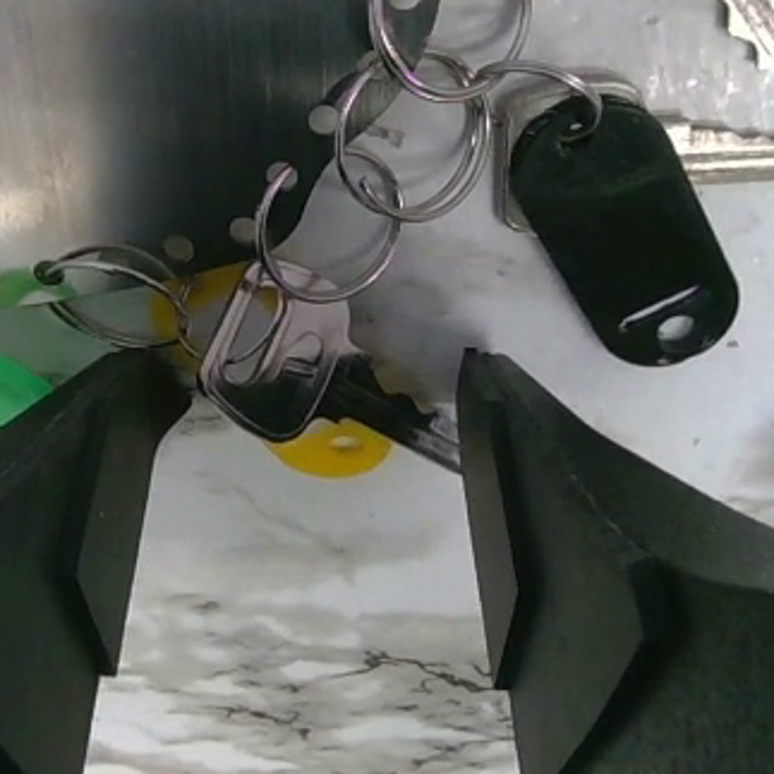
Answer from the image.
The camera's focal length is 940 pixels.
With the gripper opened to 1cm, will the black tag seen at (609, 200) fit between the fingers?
nope
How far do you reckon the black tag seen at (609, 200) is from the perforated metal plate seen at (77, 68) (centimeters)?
7.5
